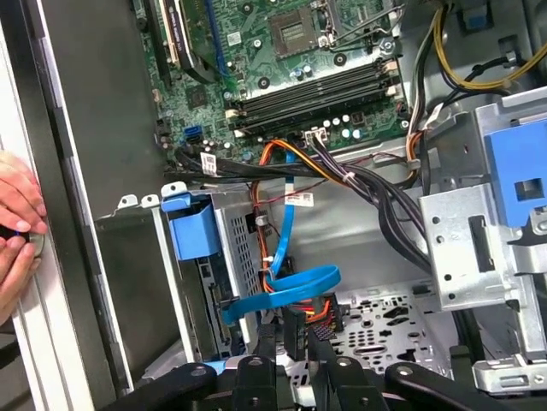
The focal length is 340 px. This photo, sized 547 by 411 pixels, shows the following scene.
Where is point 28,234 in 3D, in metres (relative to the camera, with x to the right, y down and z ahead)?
(-0.301, 0.031, 0.416)

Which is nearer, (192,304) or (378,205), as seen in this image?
(192,304)

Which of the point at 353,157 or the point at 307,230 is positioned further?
the point at 307,230

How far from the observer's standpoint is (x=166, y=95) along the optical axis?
0.360 meters

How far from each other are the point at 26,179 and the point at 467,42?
1.667 feet

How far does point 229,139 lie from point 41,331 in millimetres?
365

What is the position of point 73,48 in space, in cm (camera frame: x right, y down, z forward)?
(-14.6, -11.8, 24.7)

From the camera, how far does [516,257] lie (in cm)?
16.5

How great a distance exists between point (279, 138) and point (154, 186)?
0.423 feet

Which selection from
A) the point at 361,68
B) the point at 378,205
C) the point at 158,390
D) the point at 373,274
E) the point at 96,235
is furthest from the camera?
the point at 373,274

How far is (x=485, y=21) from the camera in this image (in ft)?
0.966

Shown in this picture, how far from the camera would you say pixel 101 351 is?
21.2cm

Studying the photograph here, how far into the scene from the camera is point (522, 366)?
16.4 cm

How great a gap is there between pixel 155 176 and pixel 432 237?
0.255m

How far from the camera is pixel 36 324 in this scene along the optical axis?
447 millimetres

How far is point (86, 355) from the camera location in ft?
0.703

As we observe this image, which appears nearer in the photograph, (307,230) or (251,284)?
(251,284)

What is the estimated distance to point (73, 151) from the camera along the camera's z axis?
0.212 m

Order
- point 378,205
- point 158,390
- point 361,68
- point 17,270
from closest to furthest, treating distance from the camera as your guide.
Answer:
point 158,390
point 378,205
point 361,68
point 17,270

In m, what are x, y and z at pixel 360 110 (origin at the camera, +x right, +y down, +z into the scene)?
(0.082, -0.092, 0.314)

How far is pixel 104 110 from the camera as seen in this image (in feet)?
0.903

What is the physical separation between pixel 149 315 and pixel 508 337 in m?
0.248

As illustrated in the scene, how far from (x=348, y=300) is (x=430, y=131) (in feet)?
0.611
